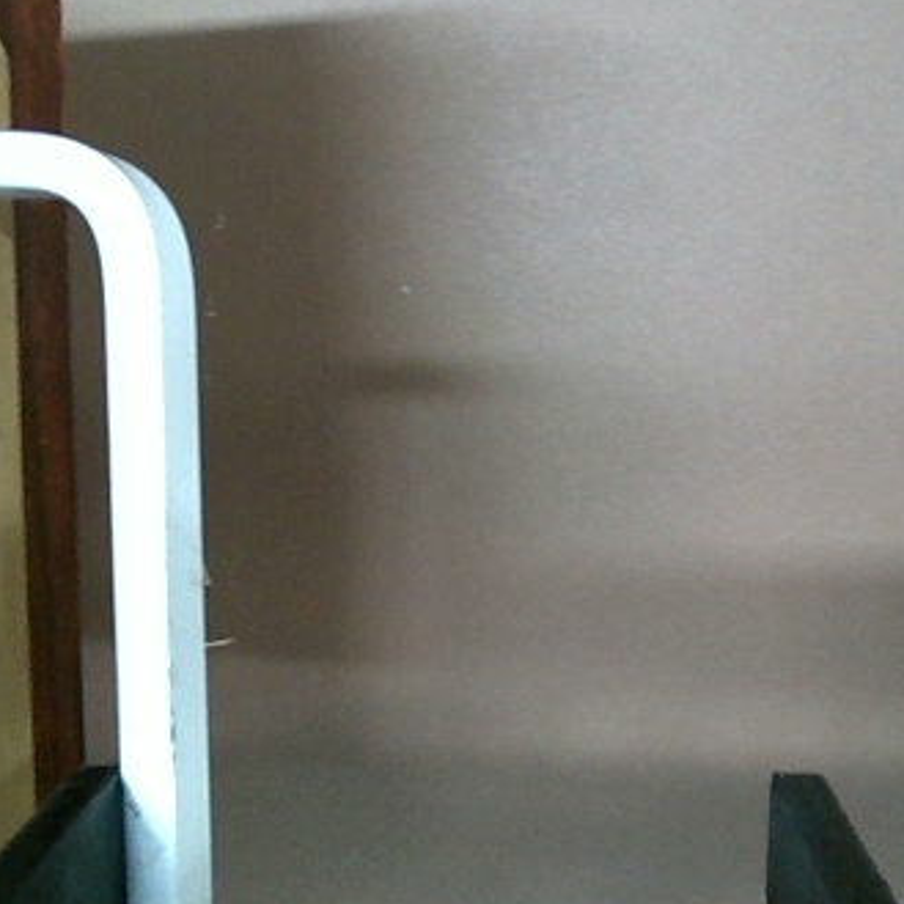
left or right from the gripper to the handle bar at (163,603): left
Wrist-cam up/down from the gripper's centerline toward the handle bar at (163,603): up
